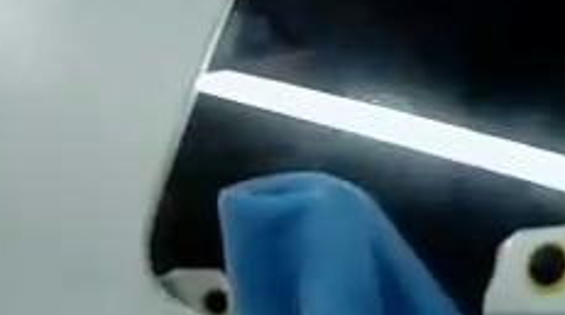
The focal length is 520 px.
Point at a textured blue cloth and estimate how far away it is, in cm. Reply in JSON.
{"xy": [341, 306], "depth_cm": 11.1}
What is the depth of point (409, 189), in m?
0.138
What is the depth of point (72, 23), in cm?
23.0
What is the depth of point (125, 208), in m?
0.187
